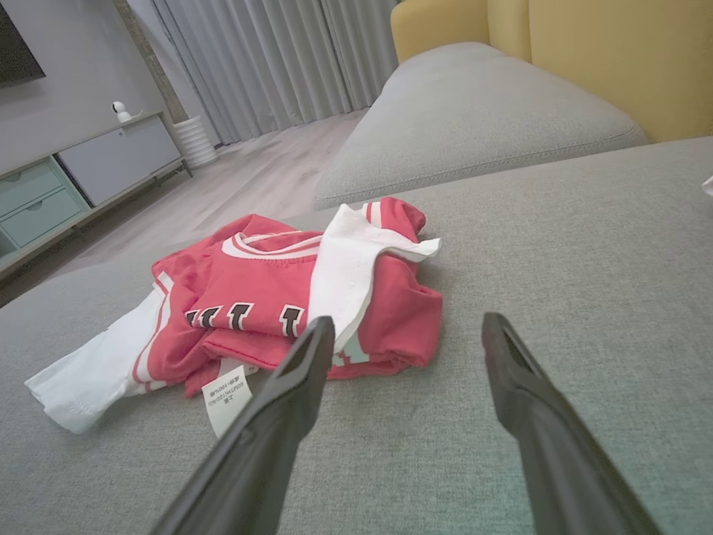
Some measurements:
The actual distance between the surface at (2, 338) and the garment at (276, 296) is close to 38.3 centimeters.
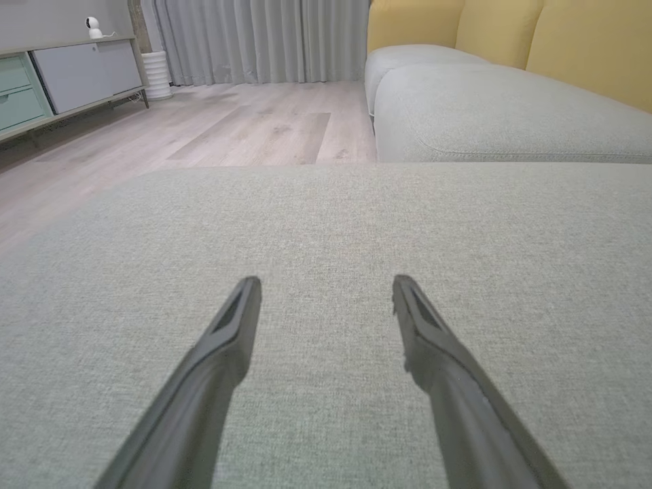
The actual distance between the surface at (13, 157) and the surface at (204, 34) is close to 224.6 centimeters.
